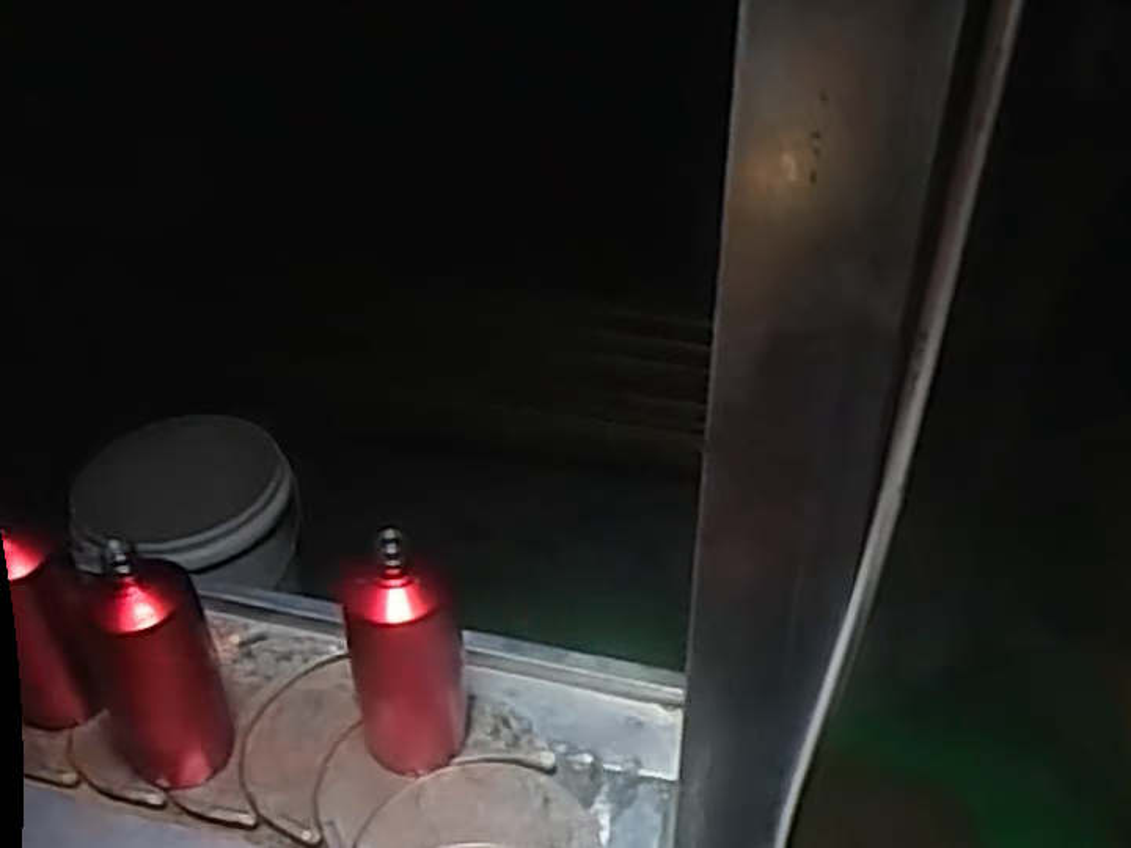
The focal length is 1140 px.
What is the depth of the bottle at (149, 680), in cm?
84.1
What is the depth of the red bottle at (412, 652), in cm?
86.7
